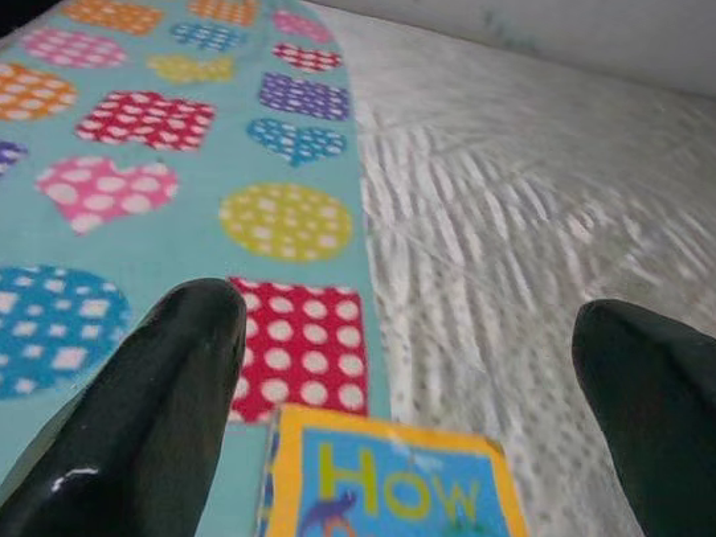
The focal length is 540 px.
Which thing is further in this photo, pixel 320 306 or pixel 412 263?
pixel 412 263

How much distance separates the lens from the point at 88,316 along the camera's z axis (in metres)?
0.387

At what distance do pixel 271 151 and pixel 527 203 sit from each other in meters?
0.325

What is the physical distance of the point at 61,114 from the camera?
0.598 m

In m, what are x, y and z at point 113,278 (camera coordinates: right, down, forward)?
(-0.189, 0.008, 0.422)

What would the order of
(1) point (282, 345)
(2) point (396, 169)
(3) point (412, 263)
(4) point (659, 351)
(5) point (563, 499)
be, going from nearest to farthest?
(4) point (659, 351), (5) point (563, 499), (1) point (282, 345), (3) point (412, 263), (2) point (396, 169)

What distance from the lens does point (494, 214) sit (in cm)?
63.7

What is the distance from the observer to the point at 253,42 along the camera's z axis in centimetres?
90.8

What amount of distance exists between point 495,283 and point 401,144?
0.291 m

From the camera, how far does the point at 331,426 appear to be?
0.344 m

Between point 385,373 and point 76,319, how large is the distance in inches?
8.82

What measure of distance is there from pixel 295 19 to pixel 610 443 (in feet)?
3.638

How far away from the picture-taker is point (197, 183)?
54.9cm

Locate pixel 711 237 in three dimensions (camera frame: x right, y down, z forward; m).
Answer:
(0.491, -0.043, 0.725)

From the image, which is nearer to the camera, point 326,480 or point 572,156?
point 326,480

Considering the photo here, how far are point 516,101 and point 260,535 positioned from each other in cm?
93.9

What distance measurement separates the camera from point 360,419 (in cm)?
35.6

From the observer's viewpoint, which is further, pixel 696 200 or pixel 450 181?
pixel 696 200

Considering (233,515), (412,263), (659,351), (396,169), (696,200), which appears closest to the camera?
(659,351)

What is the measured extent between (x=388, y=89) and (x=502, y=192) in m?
0.324

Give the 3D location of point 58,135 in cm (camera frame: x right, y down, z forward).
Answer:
(-30.6, -13.6, 56.5)

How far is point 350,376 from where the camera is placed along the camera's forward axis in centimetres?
39.3

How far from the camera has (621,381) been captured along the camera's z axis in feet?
0.274
